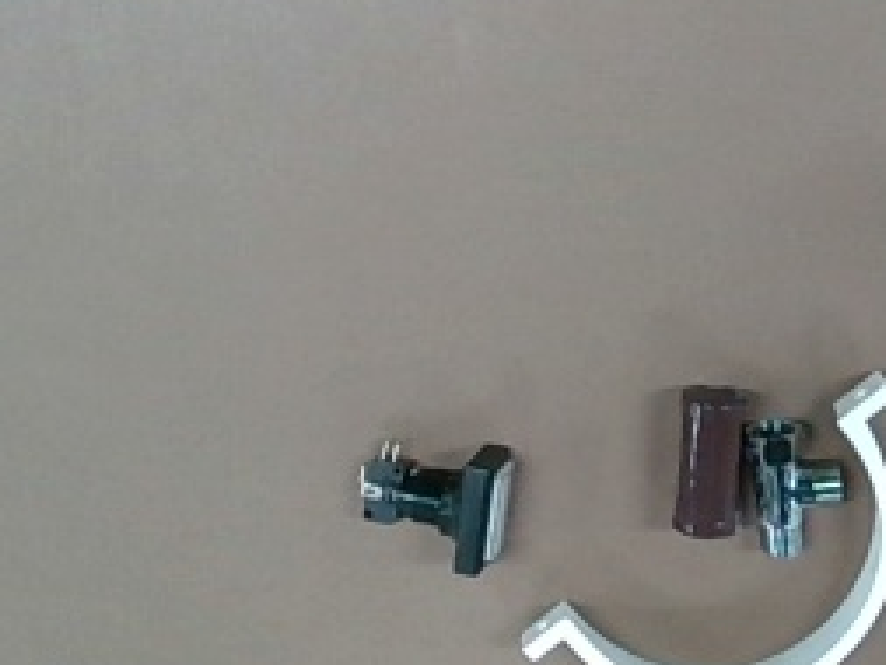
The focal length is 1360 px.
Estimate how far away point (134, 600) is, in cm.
62.2
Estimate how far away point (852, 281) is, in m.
0.586
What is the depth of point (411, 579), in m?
0.616
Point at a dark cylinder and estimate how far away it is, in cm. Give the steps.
Location: (709, 491)
Edges: (708, 537), (716, 387)
Apparent span = √((716 − 708)² + (537 − 387)²) = 150 px
Actual span ≈ 6.5 cm
Depth = focal length × actual span ÷ apparent span = 1360 × 6.5 ÷ 150 = 58.9 cm
